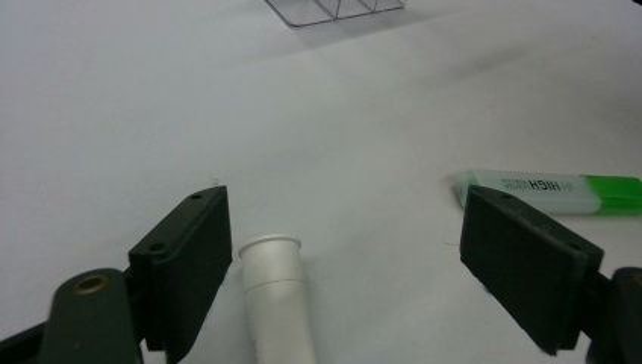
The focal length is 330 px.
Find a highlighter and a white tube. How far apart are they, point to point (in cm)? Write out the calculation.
Highlighter: at (544, 190), depth ≈ 18.1 cm
White tube: at (277, 291), depth ≈ 12.0 cm
Difference in the image plane ≈ 14.5 cm
Depth difference = 18.1 - 12.0 = 6.1 cm
Distance = sqrt(difference in the image plane^2 + depth difference^2) = sqrt(14.5^2 + 6.1^2) = 15.7 cm
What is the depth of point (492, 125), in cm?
23.1
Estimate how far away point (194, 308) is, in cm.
7.3
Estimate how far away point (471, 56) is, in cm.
28.2
